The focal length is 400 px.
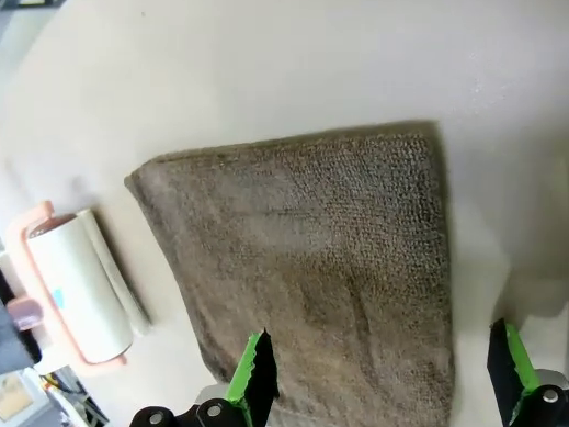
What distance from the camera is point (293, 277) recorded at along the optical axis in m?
0.17

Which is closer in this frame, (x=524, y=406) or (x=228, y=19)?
(x=524, y=406)

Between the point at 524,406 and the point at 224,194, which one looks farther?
the point at 224,194

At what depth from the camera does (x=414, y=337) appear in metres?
0.14

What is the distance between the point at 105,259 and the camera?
268 millimetres

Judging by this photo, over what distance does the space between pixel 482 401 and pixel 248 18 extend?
0.18m

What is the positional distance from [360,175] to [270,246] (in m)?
0.06

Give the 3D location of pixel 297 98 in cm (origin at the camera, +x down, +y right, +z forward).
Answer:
(-4.1, 0.4, 13.8)

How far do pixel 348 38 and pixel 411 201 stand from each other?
0.06m

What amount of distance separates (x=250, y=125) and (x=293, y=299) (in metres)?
0.07

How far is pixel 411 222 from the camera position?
0.12 metres

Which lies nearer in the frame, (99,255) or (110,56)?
(110,56)

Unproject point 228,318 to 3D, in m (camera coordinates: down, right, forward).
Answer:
(0.055, -0.030, 0.205)

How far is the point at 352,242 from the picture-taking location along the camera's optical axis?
0.462ft

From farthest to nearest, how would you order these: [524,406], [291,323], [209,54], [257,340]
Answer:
[291,323] → [209,54] → [257,340] → [524,406]

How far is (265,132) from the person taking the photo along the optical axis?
153mm

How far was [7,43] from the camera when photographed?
2051 mm

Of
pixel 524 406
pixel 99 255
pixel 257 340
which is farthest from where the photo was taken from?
pixel 99 255

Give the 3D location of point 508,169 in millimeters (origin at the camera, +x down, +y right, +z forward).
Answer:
(-13, 66, 106)

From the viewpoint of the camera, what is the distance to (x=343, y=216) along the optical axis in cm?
13.8

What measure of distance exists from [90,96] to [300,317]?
17.6 centimetres

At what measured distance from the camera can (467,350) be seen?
0.14 m

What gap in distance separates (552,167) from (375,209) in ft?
0.19
